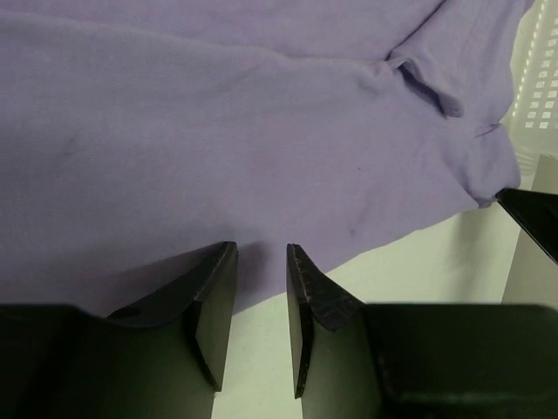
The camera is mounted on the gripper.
(1) Looking at this photo, would you say pixel 194,191 is nearer to the camera than the hem at 357,250? True or false?
Solution: True.
(2) Estimate the camera's range to pixel 384,220.
Solution: 0.232m.
(3) closest to cam between pixel 207,378 and pixel 262,100?
Solution: Pixel 207,378.
(4) If you measured from the camera, would pixel 222,31 or pixel 375,82 be closer?
Solution: Pixel 222,31.
(5) How far away from the viewer does pixel 447,28 sit?
Solution: 0.222m.
